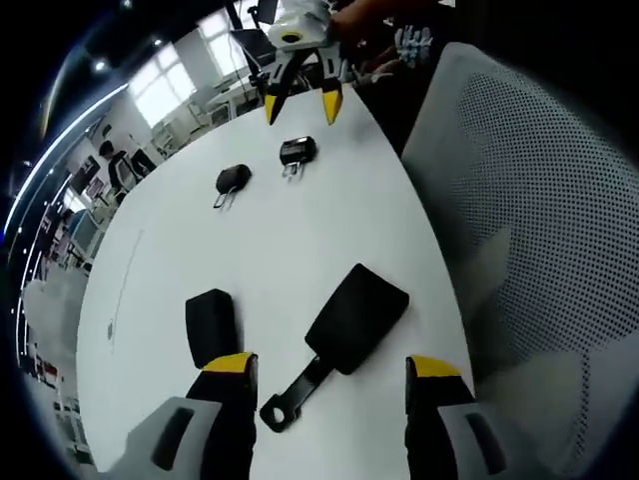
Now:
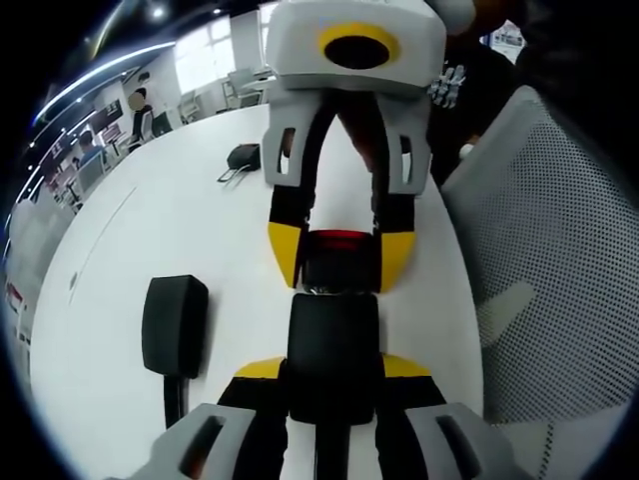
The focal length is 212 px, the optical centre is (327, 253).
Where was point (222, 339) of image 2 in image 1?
[251, 330]
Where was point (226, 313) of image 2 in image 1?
[249, 309]
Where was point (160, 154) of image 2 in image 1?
[153, 195]
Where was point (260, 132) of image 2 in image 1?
[239, 150]
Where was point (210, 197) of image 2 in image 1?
[210, 221]
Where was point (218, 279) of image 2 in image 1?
[238, 286]
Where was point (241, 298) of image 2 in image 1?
[257, 295]
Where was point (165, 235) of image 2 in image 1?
[184, 265]
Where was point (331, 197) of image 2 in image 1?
[309, 195]
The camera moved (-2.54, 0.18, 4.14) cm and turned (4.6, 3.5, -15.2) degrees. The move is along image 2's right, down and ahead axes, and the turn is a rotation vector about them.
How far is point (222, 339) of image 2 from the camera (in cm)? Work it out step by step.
Match in image 1: (251, 330)
Lens distortion: too large to triangulate
Depth by eye ≈ 13.1 cm
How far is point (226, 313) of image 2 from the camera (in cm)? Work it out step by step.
Match in image 1: (249, 309)
Lens distortion: too large to triangulate
Depth by eye ≈ 14.3 cm
